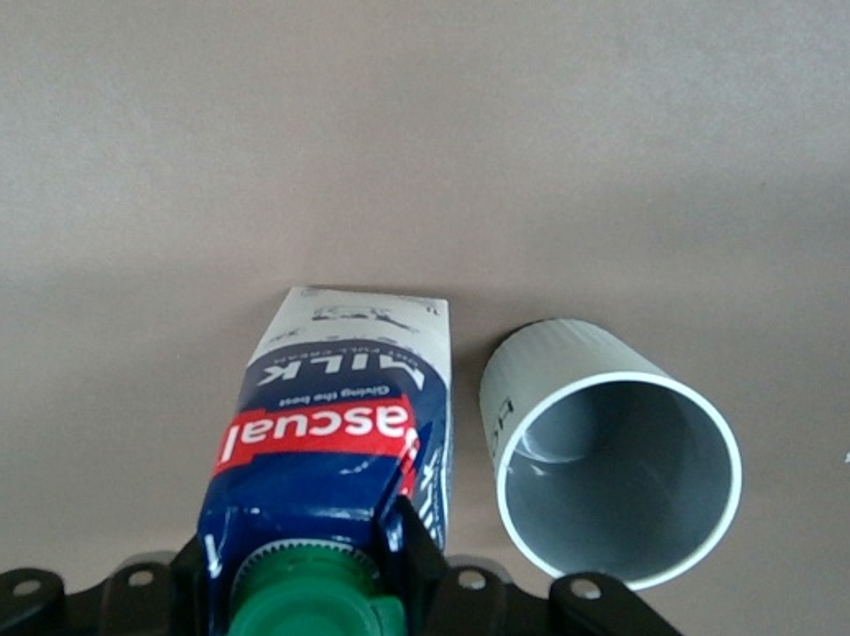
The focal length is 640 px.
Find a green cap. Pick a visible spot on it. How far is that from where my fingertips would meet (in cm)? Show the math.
Where the fingertips would meet: at (318, 550), depth: about 16.4 cm
Green cap: at (314, 630), depth: about 12.3 cm
Ahead = object depth - fingertip depth = 12.3 - 16.4 = -4.1 cm
Right of the fingertips: about 0.2 cm
Down from the fingertips: about 0.0 cm
Distance = sqrt(ahead^2 + right^2 + down^2) = sqrt((-4.1)^2 + 0.2^2 + 0.0^2) = 4.1 cm
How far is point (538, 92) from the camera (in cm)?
28.5
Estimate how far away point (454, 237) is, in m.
0.30
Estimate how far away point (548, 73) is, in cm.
28.3
